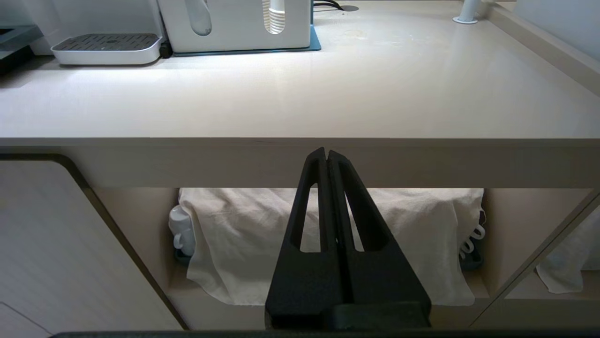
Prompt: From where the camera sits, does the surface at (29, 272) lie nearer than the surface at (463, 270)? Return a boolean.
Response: True

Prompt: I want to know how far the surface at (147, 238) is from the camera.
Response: 26.6 in

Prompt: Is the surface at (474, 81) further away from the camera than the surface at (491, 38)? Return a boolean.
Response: False

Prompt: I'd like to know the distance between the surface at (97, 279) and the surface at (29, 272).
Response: 5.4 in

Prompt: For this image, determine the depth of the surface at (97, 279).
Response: 26.6 in

